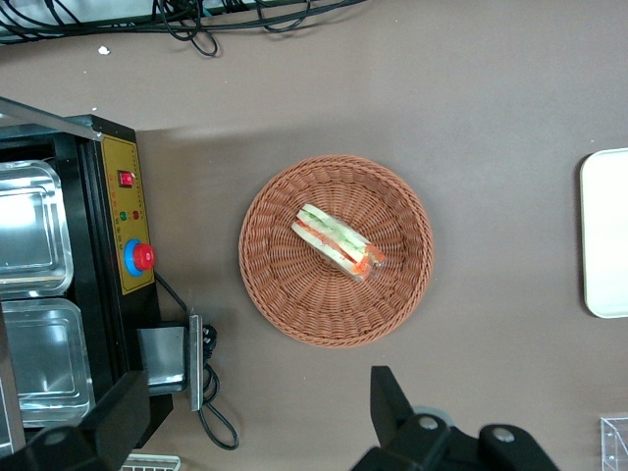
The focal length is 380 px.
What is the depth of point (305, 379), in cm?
65.5
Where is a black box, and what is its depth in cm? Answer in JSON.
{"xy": [99, 255], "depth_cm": 52.3}
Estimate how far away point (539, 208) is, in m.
0.601
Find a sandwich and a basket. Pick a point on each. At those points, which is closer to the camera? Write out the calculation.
Sandwich: at (339, 242), depth ≈ 51.8 cm
Basket: at (280, 295), depth ≈ 61.8 cm
Compare the depths: 51.8 < 61.8
Answer: sandwich
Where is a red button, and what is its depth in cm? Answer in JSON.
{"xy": [144, 257], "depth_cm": 57.1}
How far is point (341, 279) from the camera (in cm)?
61.8
